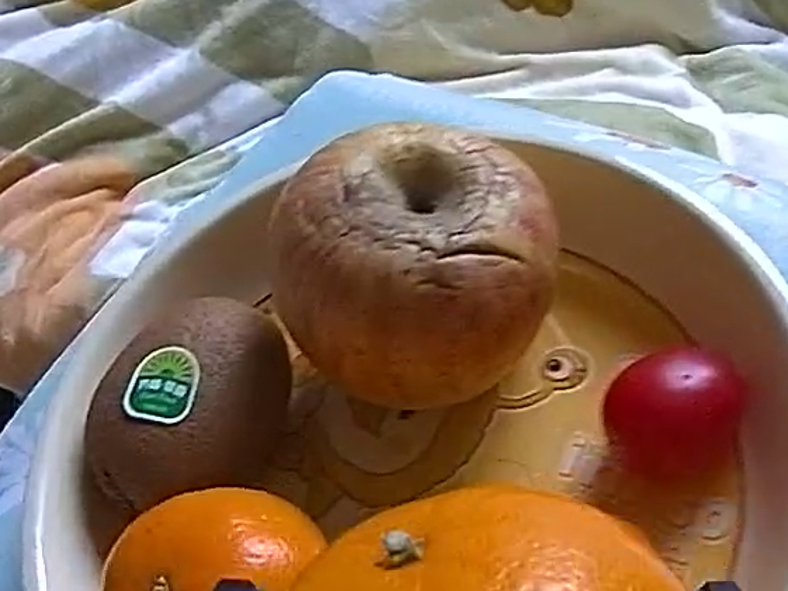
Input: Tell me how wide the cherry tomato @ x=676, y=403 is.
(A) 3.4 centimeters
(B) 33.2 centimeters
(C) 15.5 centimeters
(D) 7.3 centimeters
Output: (A) 3.4 centimeters
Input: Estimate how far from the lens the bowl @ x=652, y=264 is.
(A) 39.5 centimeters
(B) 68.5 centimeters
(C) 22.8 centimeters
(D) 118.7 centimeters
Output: (C) 22.8 centimeters
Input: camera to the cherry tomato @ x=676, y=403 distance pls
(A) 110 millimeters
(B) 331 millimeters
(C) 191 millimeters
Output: (C) 191 millimeters
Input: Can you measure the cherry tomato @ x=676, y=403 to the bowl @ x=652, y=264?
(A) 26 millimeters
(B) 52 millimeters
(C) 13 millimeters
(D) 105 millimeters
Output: (B) 52 millimeters
